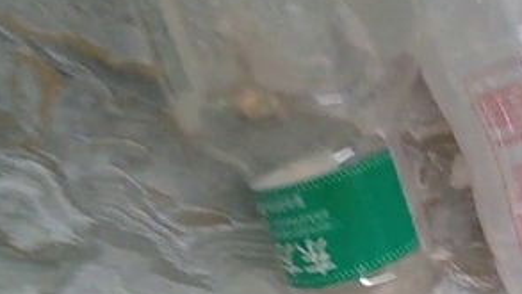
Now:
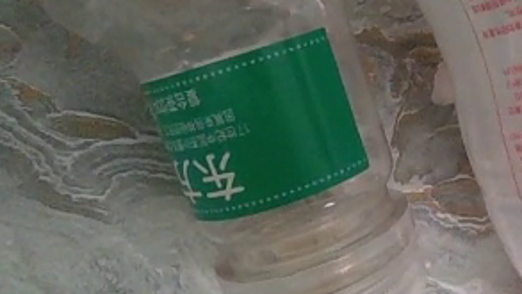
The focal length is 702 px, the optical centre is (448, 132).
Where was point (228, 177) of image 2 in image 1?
[324, 257]
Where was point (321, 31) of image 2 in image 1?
[386, 151]
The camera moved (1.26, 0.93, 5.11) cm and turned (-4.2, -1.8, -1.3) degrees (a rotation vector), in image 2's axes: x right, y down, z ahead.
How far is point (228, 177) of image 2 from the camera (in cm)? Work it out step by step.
Match in image 1: (324, 257)
Lens distortion: small
Corrected for the turn = (324, 257) rotated by (4.2, 1.8, 1.3) degrees = (346, 201)
Parallax in x = 346 - 228 = 118 px
Pixels from centre = 346 - 448 = -102 px
Depth = (focal length * move right - pixels from centre * move ahead) / parallax = (702 * 1.26 - (-102) * 5.11) / 118 = (884.52 - (-521.22)) / 118 = 1405.74 / 118 = 11.9 cm
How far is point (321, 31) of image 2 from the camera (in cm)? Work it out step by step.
Match in image 1: (386, 151)
Lens distortion: small
Corrected for the turn = (386, 151) rotated by (4.2, 1.8, 1.3) degrees = (408, 98)
Parallax in x = 408 - 321 = 87 px
Pixels from centre = 408 - 448 = -40 px
Depth = (focal length * move right - pixels from centre * move ahead) / parallax = (702 * 1.26 - (-40) * 5.11) / 87 = (884.52 - (-204.4)) / 87 = 1088.92 / 87 = 12.5 cm
